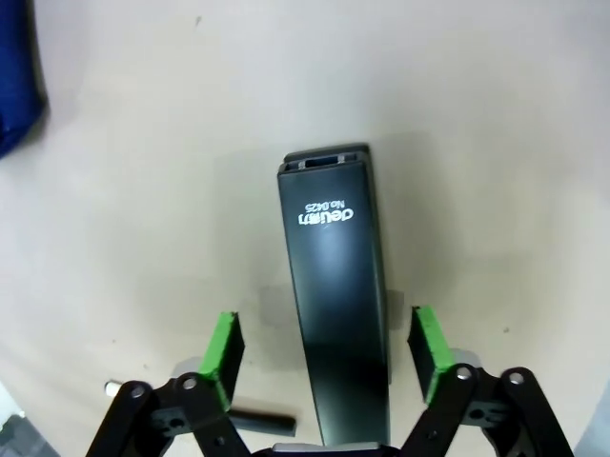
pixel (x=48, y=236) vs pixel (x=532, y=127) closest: pixel (x=532, y=127)
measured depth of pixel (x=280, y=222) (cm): 14.3
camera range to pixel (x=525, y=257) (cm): 13.4
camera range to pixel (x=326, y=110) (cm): 12.4
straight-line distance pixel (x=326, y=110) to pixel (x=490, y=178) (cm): 7.0
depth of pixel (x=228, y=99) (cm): 12.6
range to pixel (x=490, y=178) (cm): 12.4
